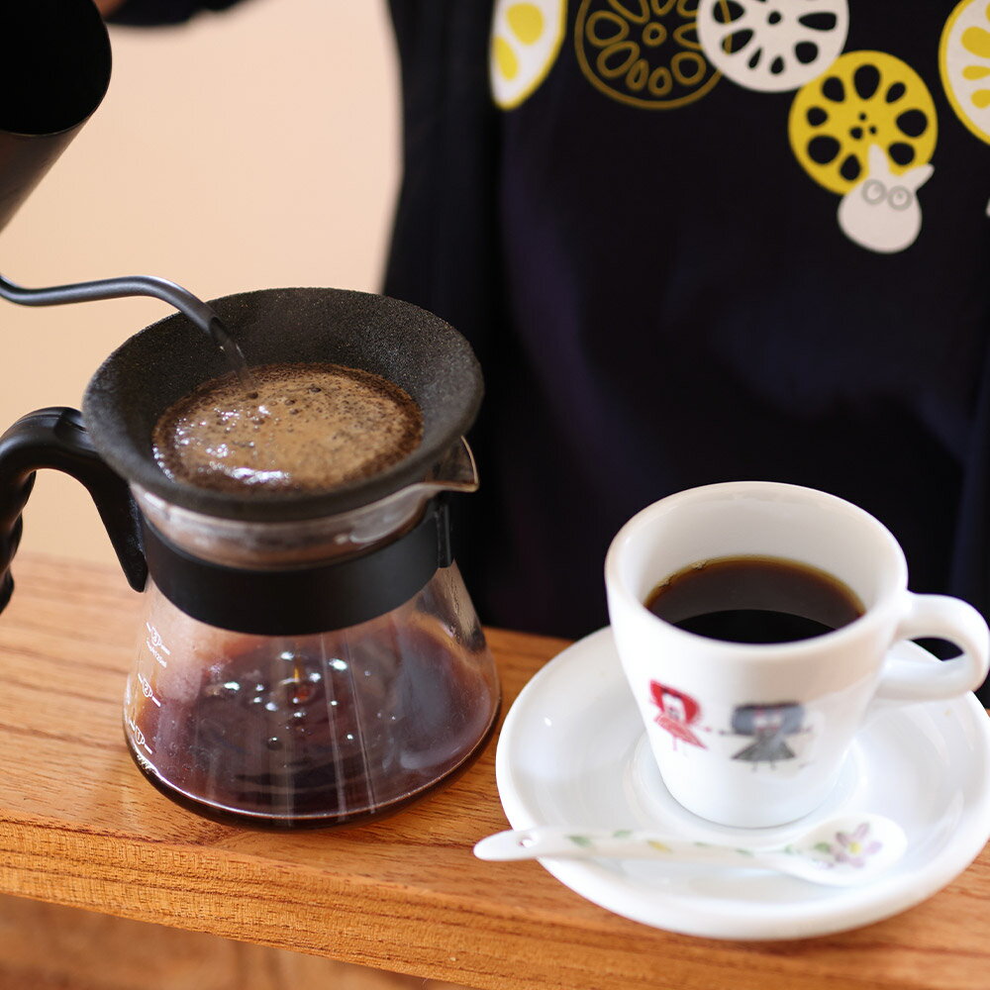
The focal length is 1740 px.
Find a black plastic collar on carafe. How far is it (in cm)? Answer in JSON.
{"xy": [303, 585], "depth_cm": 50.4}
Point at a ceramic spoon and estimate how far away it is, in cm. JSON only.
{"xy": [798, 855], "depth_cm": 51.4}
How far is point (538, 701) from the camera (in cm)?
58.0
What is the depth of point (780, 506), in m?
0.54
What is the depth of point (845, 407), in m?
0.67
